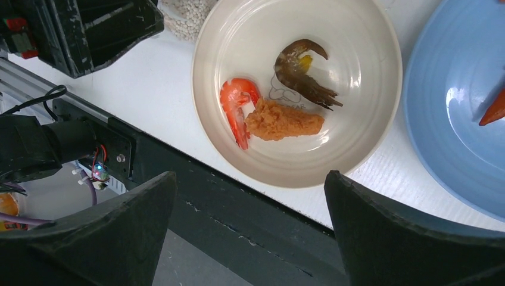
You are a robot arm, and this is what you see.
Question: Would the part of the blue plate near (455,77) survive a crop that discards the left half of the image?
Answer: yes

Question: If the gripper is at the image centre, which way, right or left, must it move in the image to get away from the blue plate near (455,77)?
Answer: left

